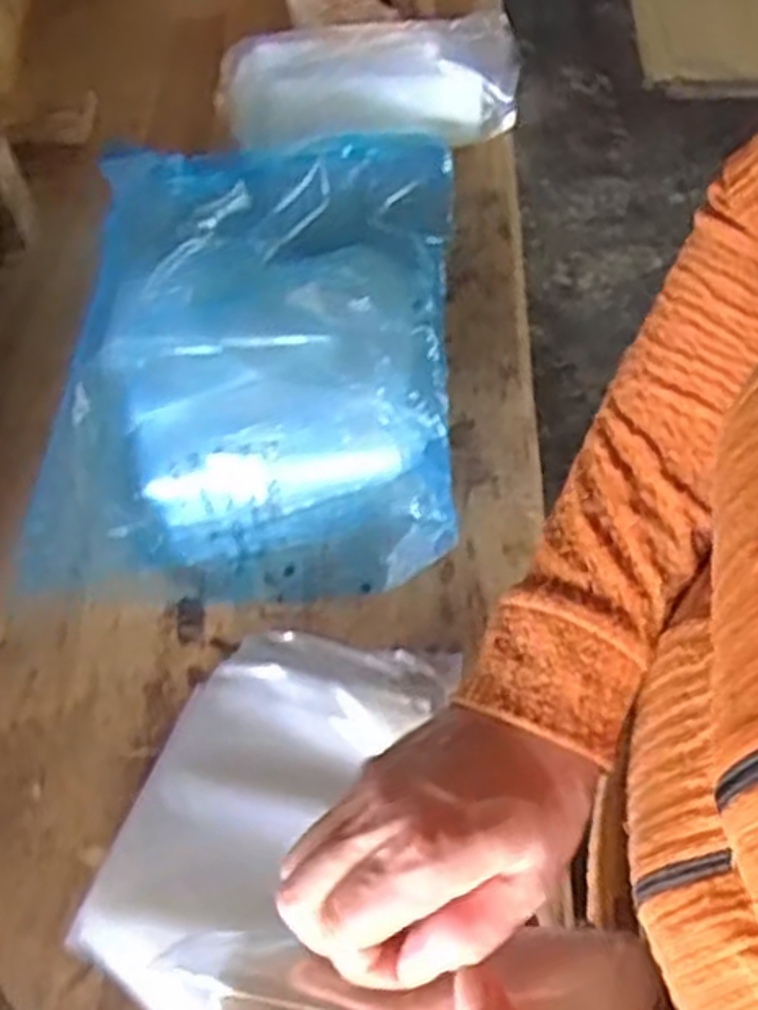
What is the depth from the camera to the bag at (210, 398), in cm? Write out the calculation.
Opposite edges: (237, 152), (237, 604)
Physical span across the view ≈ 26.7 cm
Apparent span = 604 - 152 = 452 px
Focal length ≈ 1060 px
Depth = focal length · physical span / apparent span = 1060 · 26.7 / 452 = 62.6 cm
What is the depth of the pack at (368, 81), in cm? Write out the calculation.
Opposite edges: (216, 102), (518, 75)
Physical span across the view ≈ 20.6 cm
Apparent span = √((518 - 216)² + (102 - 75)²) = 303 px
Depth = focal length · physical span / apparent span = 1060 · 20.6 / 303 = 72.1 cm
